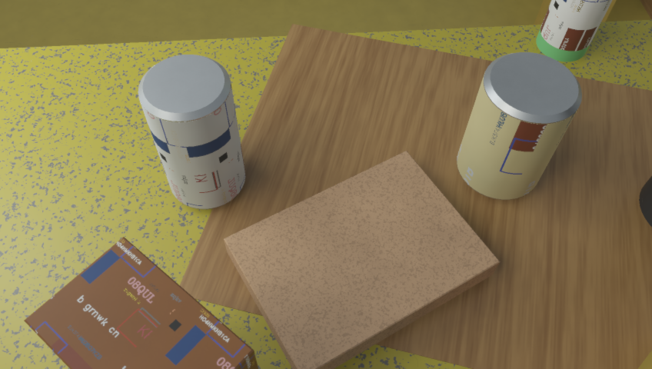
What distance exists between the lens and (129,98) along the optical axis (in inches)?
22.74

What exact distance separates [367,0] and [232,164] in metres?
1.778

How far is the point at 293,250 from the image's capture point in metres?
0.458

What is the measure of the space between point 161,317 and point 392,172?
26.6cm

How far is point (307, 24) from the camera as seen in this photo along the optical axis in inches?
80.11

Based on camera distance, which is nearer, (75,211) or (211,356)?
(211,356)

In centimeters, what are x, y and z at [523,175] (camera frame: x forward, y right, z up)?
(48.3, 16.2, 0.7)

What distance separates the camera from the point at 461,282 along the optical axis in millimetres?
445

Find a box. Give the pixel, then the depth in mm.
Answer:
[357,262], 453 mm

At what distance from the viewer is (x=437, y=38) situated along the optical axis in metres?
0.635

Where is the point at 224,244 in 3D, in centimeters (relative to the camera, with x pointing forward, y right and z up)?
(48.7, -8.3, -4.9)

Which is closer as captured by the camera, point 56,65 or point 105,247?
point 105,247

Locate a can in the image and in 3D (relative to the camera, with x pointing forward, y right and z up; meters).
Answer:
(194,129), at (0.416, -0.093, 0.039)

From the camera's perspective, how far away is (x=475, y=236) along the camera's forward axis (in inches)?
18.42

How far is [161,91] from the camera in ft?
1.369

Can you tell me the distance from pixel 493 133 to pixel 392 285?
141 mm

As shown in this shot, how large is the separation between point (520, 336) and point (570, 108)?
17.5 cm

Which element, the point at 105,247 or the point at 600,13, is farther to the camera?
the point at 600,13

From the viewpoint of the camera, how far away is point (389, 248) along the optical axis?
1.510 feet
